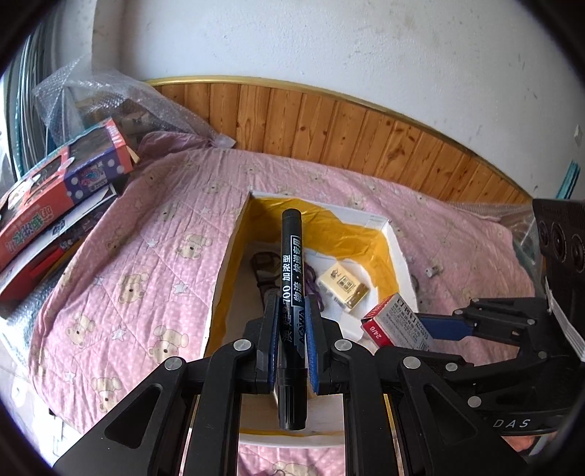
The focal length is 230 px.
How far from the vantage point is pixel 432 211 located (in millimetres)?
608

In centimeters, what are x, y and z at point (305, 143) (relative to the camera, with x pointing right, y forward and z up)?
(4.7, 62.0, 29.3)

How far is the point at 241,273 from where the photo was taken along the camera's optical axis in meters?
0.34

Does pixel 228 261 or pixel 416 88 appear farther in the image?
pixel 416 88

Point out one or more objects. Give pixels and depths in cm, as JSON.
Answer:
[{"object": "black marker", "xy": [290, 264], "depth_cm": 13.1}, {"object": "tissue pack", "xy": [343, 289], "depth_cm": 34.0}, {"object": "wooden headboard", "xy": [347, 132], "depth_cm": 57.7}]

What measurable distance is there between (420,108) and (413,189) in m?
0.28

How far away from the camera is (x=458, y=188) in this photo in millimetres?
626

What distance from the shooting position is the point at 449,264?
1.506 ft

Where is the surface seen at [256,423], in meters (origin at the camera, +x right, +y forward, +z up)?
(-0.041, 0.209, -0.220)

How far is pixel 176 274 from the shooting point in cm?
33.3

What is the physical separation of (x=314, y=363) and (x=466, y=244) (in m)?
0.70

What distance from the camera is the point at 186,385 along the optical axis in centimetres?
6.1

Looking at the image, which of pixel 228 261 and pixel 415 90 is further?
pixel 415 90

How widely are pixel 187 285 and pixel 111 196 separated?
0.23m

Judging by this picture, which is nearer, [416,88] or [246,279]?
[246,279]

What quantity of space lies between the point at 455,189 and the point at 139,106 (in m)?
1.05

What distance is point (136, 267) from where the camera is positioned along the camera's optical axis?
1.055 feet

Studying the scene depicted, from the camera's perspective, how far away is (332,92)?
1.645 feet
